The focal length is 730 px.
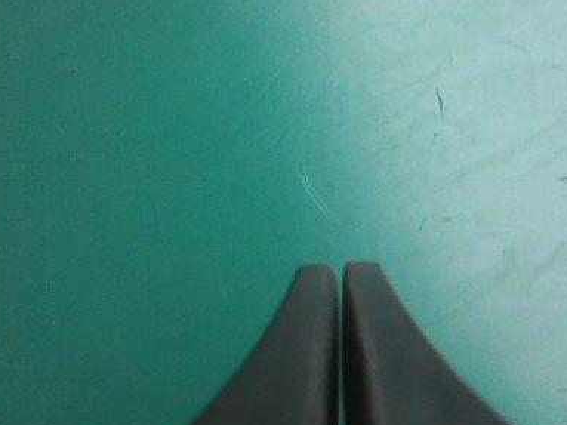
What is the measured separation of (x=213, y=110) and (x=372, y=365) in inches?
7.28

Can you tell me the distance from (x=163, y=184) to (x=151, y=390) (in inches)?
2.64

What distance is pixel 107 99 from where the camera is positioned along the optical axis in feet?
0.886

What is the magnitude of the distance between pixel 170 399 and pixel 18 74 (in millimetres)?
132

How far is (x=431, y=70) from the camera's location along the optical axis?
9.71 inches

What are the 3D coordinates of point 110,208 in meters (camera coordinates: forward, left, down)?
(0.261, 0.060, -0.002)

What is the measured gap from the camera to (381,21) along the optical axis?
254 millimetres

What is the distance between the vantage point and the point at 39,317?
0.258 meters

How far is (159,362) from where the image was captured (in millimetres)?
247

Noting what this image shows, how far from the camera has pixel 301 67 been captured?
0.257m

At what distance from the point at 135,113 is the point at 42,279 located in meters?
0.065

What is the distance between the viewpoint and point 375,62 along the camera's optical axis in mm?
252

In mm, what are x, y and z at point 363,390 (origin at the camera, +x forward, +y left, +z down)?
(85, -9, 20)

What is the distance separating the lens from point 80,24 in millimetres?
279

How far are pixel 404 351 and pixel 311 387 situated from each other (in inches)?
0.52

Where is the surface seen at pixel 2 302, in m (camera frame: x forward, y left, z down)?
(0.262, 0.095, 0.030)

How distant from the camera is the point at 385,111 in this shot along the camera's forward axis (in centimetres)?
24.7

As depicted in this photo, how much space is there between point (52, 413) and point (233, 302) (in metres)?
0.067
